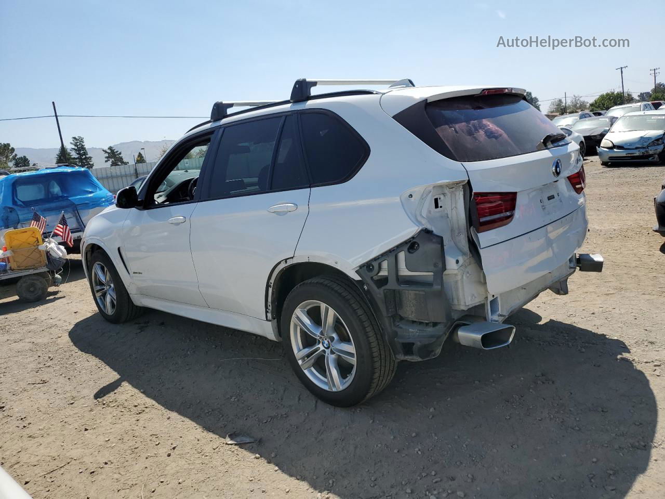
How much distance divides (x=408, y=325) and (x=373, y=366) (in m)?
0.35

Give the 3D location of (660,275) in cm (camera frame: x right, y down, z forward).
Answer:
(336, 27, 521)

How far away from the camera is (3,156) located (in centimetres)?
5562

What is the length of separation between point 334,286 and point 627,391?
1969mm

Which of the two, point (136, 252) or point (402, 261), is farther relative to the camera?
point (136, 252)

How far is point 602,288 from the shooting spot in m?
5.07

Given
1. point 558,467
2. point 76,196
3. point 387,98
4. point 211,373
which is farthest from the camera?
point 76,196

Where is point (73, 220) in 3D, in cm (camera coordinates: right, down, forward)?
(-461, -51, 905)

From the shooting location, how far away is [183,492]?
9.23ft

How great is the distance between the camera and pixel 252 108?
4.08m

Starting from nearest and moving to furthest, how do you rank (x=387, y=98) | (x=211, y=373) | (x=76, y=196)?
(x=387, y=98) → (x=211, y=373) → (x=76, y=196)

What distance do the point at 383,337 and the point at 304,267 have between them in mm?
800

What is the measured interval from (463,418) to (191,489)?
65.4 inches

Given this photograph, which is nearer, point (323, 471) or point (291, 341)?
point (323, 471)

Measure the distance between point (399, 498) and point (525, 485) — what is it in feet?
2.06

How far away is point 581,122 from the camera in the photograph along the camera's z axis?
21.0 m

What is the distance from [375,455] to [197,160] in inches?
118

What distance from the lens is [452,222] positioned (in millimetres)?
2883

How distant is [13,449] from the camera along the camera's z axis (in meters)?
3.45

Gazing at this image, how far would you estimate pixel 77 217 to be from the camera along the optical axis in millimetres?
9117

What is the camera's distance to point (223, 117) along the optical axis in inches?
169

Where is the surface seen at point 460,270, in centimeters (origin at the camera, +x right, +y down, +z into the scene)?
(72, 12, 286)

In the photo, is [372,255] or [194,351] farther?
[194,351]
